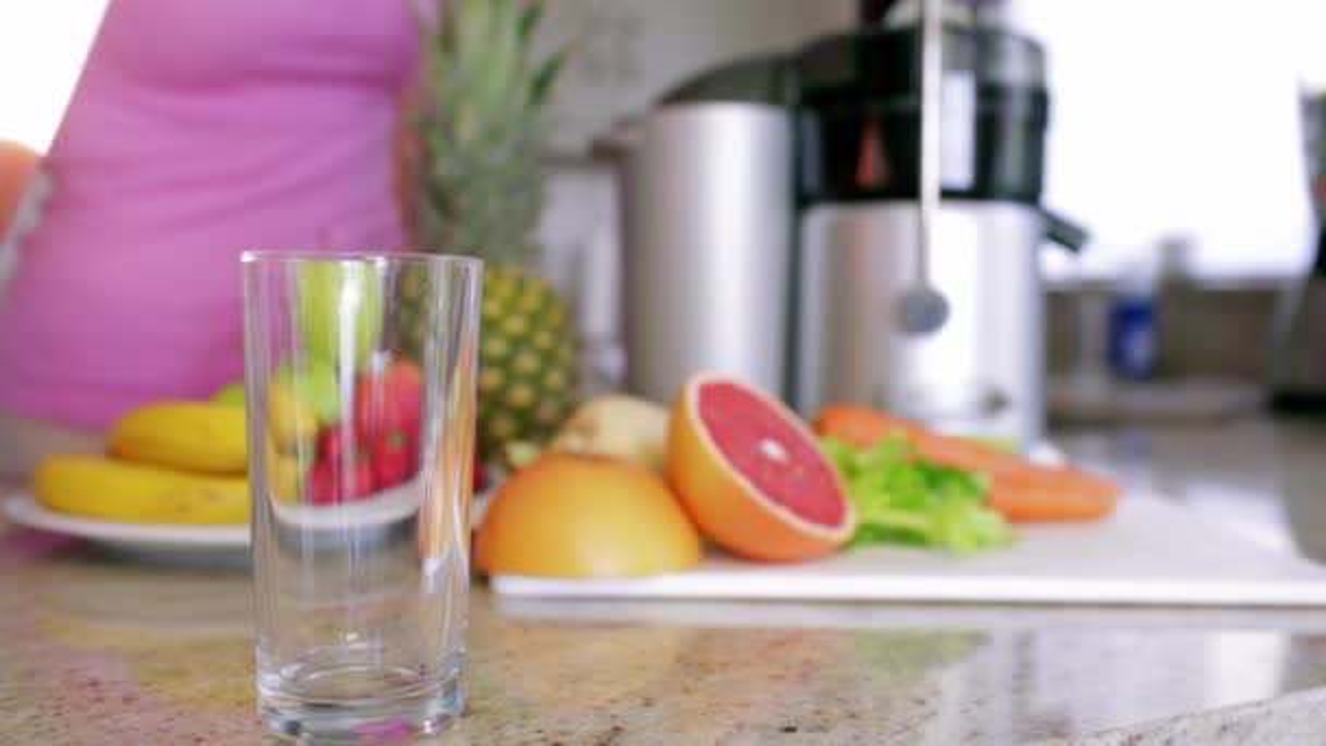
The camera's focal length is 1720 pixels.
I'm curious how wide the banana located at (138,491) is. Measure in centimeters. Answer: Looks like 2.9cm.
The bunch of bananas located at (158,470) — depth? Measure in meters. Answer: The camera is 0.896m from the bunch of bananas located at (158,470).
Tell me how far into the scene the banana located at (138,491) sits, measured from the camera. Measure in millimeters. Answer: Approximately 881mm.
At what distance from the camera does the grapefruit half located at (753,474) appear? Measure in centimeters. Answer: About 87.0cm from the camera.
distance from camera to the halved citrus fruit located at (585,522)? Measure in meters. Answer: The halved citrus fruit located at (585,522) sits about 0.826m away.
